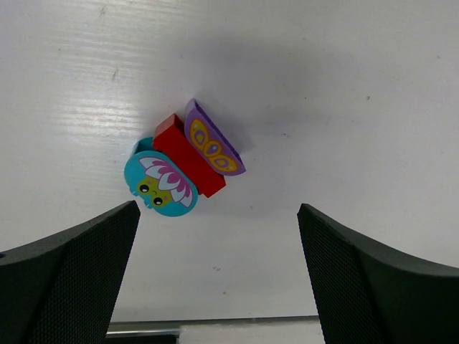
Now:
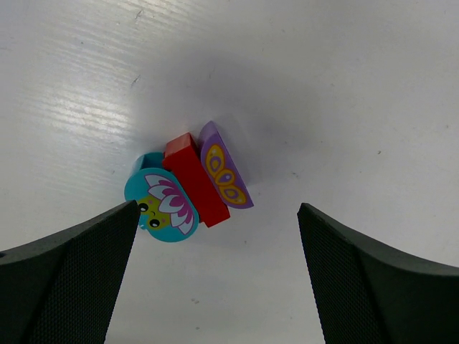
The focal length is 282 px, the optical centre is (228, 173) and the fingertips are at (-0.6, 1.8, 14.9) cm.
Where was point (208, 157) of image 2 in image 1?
[192, 132]
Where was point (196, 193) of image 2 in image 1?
[189, 168]
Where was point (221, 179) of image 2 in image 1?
[209, 151]
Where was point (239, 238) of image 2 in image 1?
[243, 203]
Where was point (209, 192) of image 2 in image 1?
[200, 165]
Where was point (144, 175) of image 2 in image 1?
[138, 159]
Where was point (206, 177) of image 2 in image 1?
[194, 151]
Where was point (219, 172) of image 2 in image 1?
[206, 144]
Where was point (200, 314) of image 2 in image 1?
[223, 280]
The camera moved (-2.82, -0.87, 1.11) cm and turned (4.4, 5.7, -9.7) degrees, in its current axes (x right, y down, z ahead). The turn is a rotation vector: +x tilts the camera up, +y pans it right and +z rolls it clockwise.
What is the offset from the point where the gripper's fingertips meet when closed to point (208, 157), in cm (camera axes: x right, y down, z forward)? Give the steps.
Match in image 1: (192, 132)
Lens distortion: small
Corrected for the turn = (192, 132) rotated by (-4.4, -5.7, 9.7) degrees = (169, 145)
Disparity in x = 169 - 208 = -39 px
Pixels from centre = 169 - 228 = -59 px
Depth = (focal length * move right - pixels from centre * move ahead) / disparity = (282 * (-2.82) - (-59) * 1.11) / (-39) = (-795.24 - (-65.49)) / (-39) = -729.75 / (-39) = 18.7 cm
Right of the camera = (x - centre x) * depth / focal length = (208 - 228) * 18.7 / 282 = -1.3 cm
Down from the camera = (y - centre y) * depth / focal length = (157 - 173) * 18.7 / 282 = -1.1 cm
From the fingertips = (right, down, depth) - fingertips = (-1.3, -1.1, 18.7) - (-0.6, 1.8, 14.9) = (-0.7, -2.9, 3.8) cm
Between the fingers? no
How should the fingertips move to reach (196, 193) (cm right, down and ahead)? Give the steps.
Match in image 1: (189, 168)
Lens distortion: small
Corrected for the turn = (189, 168) rotated by (-4.4, -5.7, 9.7) degrees = (160, 181)
Disparity in x = 160 - 196 = -36 px
Pixels from centre = 160 - 228 = -68 px
Depth = (focal length * move right - pixels from centre * move ahead) / disparity = (282 * (-2.82) - (-68) * 1.11) / (-36) = (-795.24 - (-75.48)) / (-36) = -719.76 / (-36) = 20.0 cm
Right of the camera = (x - centre x) * depth / focal length = (196 - 228) * 20.0 / 282 = -2.3 cm
Down from the camera = (y - centre y) * depth / focal length = (193 - 173) * 20.0 / 282 = 1.4 cm
From the fingertips = (right, down, depth) - fingertips = (-2.3, 1.4, 20.0) - (-0.6, 1.8, 14.9) = (-1.7, -0.4, 5.1) cm
Between the fingers? no
